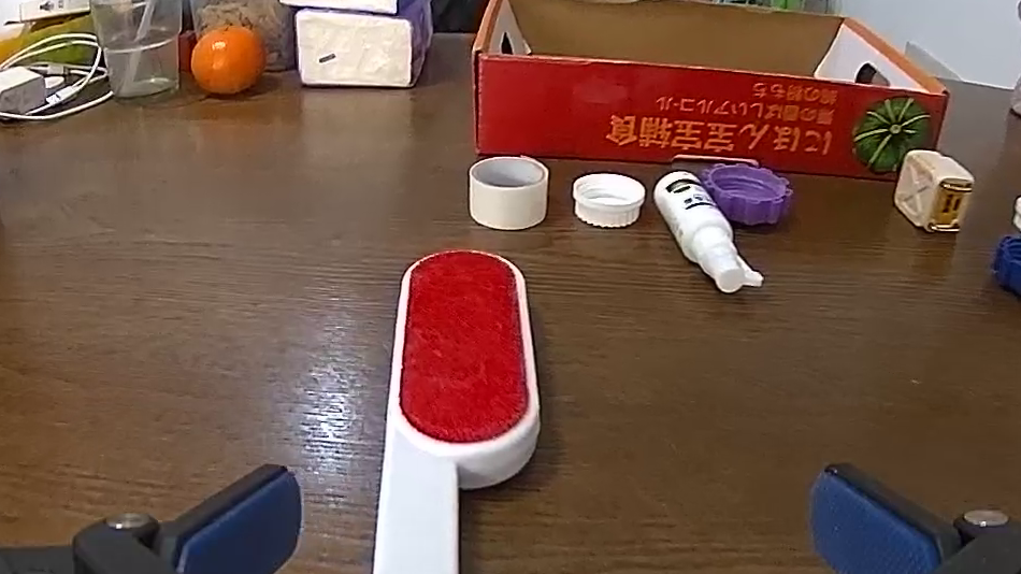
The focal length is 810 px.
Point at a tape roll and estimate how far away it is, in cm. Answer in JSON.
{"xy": [505, 190], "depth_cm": 43.2}
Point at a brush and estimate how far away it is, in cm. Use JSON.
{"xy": [463, 389], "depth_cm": 28.4}
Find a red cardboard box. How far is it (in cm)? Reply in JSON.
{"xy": [571, 73], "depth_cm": 49.6}
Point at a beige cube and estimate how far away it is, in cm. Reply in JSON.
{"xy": [935, 190], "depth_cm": 45.9}
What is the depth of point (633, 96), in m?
0.505
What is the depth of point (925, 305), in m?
0.399
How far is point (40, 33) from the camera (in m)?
0.654
